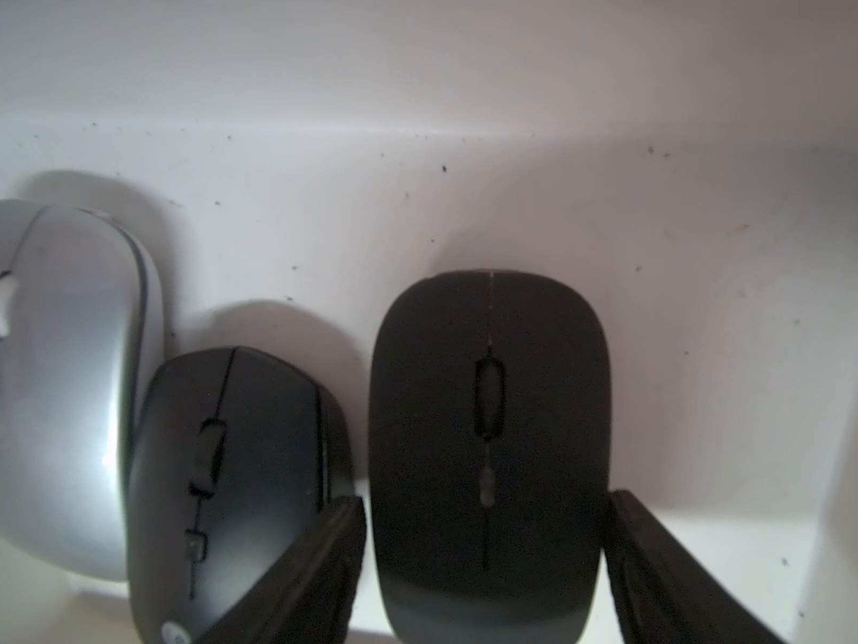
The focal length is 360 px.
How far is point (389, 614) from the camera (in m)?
0.09
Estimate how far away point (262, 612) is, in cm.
6.2
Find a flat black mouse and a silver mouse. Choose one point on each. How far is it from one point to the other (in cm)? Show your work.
Flat black mouse: pixel (489, 390), depth ≈ 8.1 cm
Silver mouse: pixel (54, 361), depth ≈ 8.9 cm
Difference across the image ≈ 10.7 cm
Depth difference = 8.9 - 8.1 = 0.8 cm
Distance = √(difference across the image² + depth difference²) = √(10.7² + 0.8²) = 10.7 cm
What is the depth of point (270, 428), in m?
0.09
